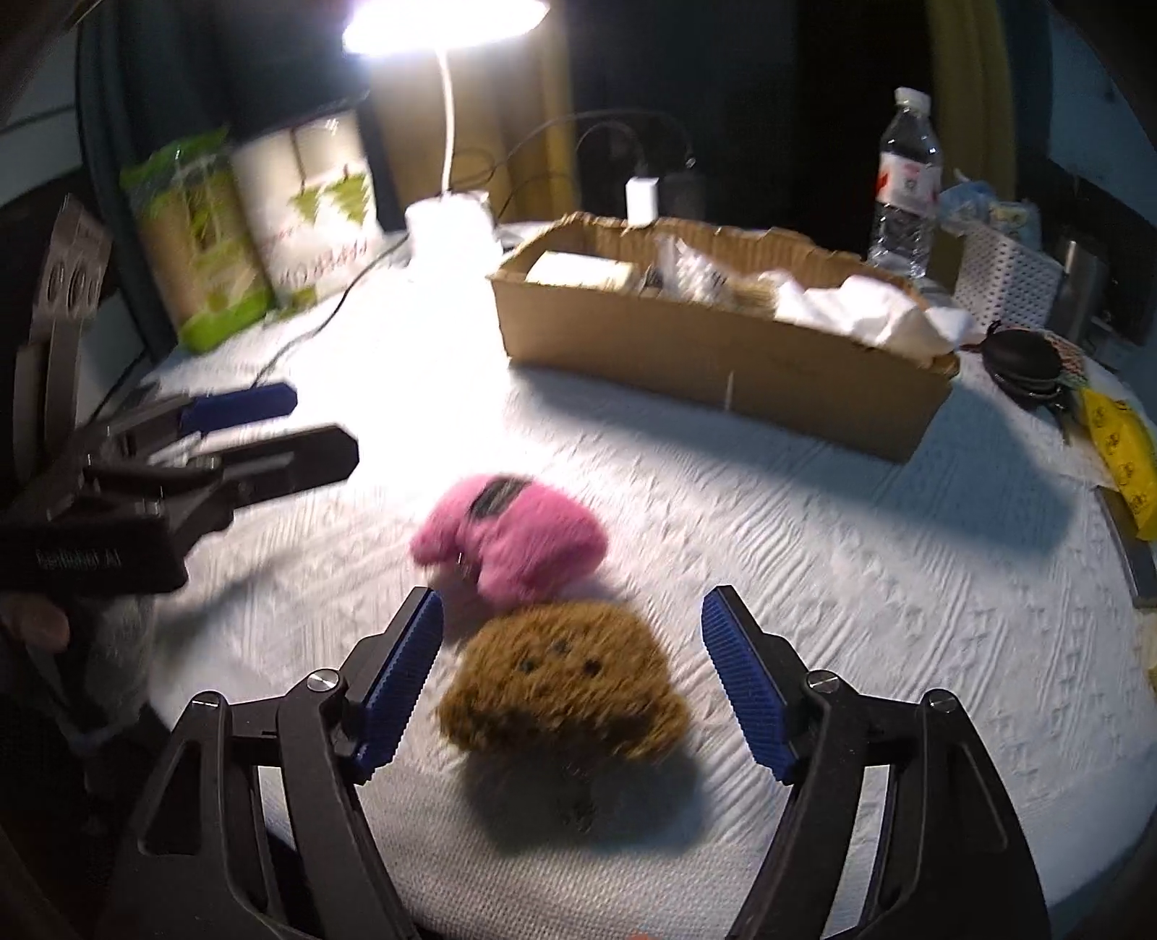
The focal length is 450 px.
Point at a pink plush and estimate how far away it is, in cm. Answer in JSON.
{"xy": [528, 540], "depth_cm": 14.9}
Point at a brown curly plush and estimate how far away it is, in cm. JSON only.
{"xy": [576, 674], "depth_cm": 11.8}
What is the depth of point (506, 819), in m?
0.111
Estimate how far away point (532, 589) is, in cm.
14.4
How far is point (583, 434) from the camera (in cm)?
23.3
